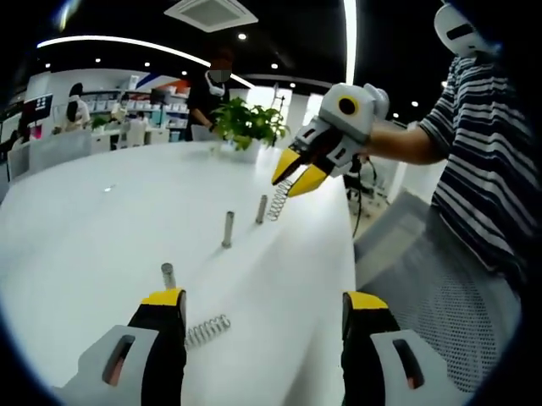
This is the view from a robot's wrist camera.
**Question:** depth of point (201, 62)
Round it. Reply in plain English.
**Answer:** Measured from the camera, point (201, 62) is 316 cm away.

**Question:** depth of point (167, 117)
Round it. Reply in plain English.
**Answer:** Measured from the camera, point (167, 117) is 358 cm away.

**Question:** depth of point (265, 70)
Round it. Reply in plain English.
**Answer:** Measured from the camera, point (265, 70) is 375 cm away.

**Question:** depth of point (117, 175)
Round it. Reply in plain English.
**Answer:** Measured from the camera, point (117, 175) is 42 cm away.

**Question:** depth of point (158, 283)
Round it. Reply in plain English.
**Answer:** Measured from the camera, point (158, 283) is 17 cm away.

**Question:** depth of point (286, 348)
Round it. Reply in plain English.
**Answer:** Measured from the camera, point (286, 348) is 14 cm away.

**Question:** Point (179, 163) — depth? Round it. Reply in plain English.
**Answer:** Relative to the camera, point (179, 163) sits at a depth of 65 cm.

